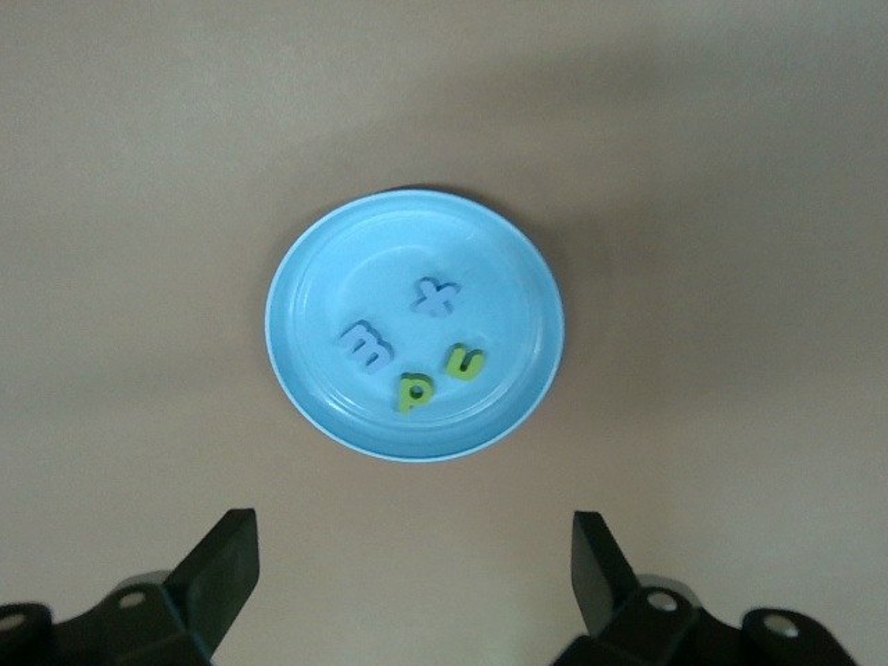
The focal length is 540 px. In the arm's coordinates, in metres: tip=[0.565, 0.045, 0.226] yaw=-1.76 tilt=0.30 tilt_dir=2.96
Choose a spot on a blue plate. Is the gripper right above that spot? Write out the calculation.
Blue plate: at (414, 318)
Where the gripper would land: (431, 306)
Gap right in the image: about -0.013 m
Gap up in the image: about -0.011 m
Image right, in the arm's axes = (cos(yaw), sin(yaw)) = (cos(-1.76), sin(-1.76)) = (-0.188, -0.982)
Image up, in the arm's axes = (-sin(yaw), cos(yaw)) = (0.982, -0.188)
Move = gap right * image right + gap up * image up = -0.013 * (-0.188, -0.982) + (-0.011) * (0.982, -0.188) = (-0.008, 0.015) m
Target = tip + move = (0.565, 0.045) + (-0.008, 0.015) = (0.557, 0.060) m
Length of the move = sqrt((-0.008)^2 + 0.015^2) = 0.017 m
Lined up (within 0.02 m)? 0.017 < 0.02, so yes
